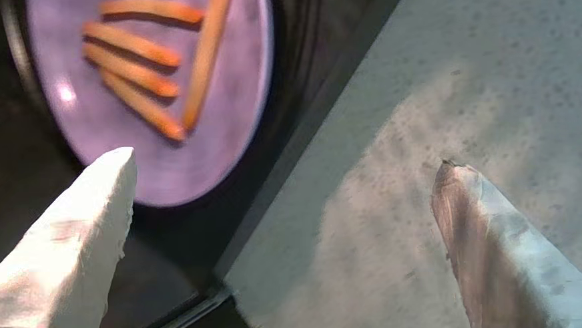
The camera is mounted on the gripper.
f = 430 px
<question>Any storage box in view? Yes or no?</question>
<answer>no</answer>
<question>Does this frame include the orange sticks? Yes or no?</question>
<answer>yes</answer>
